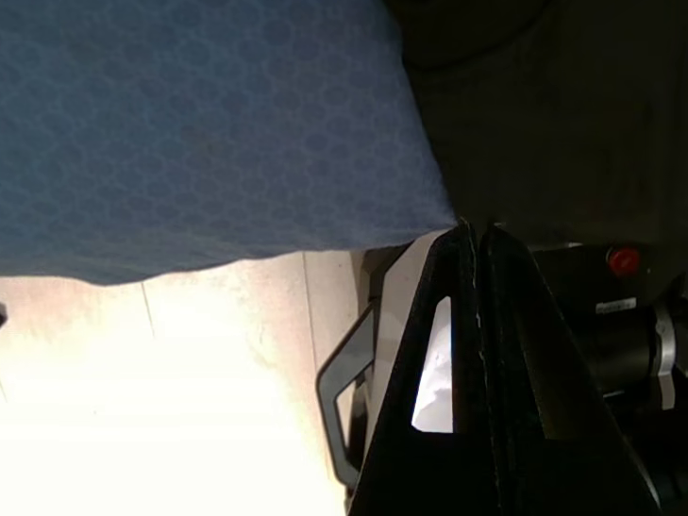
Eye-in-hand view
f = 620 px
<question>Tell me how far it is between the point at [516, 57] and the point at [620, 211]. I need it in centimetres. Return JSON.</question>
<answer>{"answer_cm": 8.1}</answer>
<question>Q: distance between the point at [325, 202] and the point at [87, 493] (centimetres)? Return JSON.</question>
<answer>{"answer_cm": 88.3}</answer>
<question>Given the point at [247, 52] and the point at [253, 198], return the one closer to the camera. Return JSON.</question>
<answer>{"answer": "point at [247, 52]"}</answer>
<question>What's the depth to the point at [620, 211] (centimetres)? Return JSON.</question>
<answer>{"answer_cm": 19.9}</answer>
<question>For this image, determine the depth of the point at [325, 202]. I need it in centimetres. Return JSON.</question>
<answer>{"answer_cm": 18.8}</answer>
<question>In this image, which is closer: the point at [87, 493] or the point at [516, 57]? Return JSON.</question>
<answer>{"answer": "point at [516, 57]"}</answer>
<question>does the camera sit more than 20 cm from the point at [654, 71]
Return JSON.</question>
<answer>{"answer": false}</answer>
